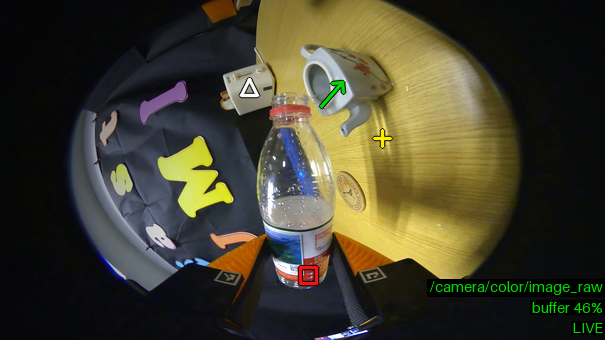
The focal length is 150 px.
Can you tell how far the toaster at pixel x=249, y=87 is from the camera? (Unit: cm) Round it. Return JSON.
{"result_cm": 33}
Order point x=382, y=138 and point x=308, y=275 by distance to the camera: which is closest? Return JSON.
{"result": "point x=308, y=275"}
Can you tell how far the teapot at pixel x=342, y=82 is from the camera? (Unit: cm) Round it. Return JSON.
{"result_cm": 9}
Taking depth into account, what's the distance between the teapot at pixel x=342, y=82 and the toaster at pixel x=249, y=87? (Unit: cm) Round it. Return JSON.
{"result_cm": 35}
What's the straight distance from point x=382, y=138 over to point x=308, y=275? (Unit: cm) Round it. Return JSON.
{"result_cm": 19}
